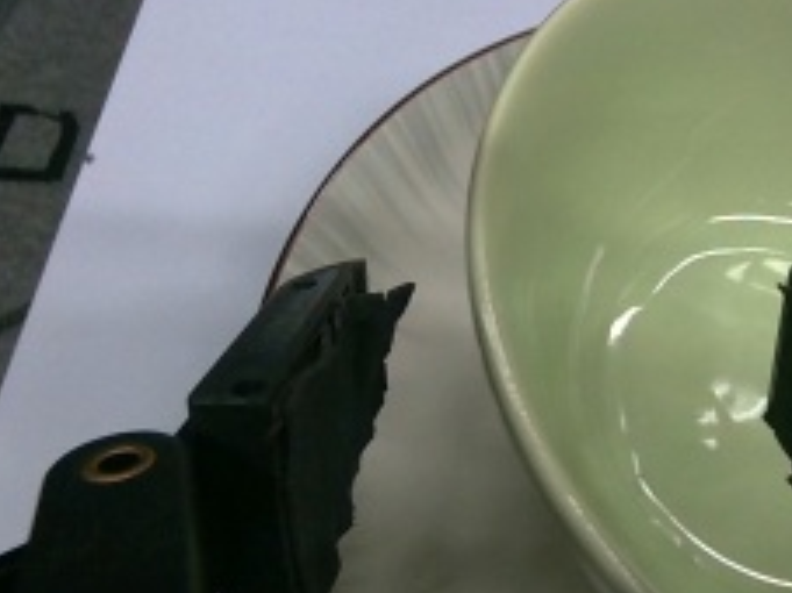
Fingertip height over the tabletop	4.2 cm
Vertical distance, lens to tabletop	14.6 cm
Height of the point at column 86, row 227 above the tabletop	0.0 cm
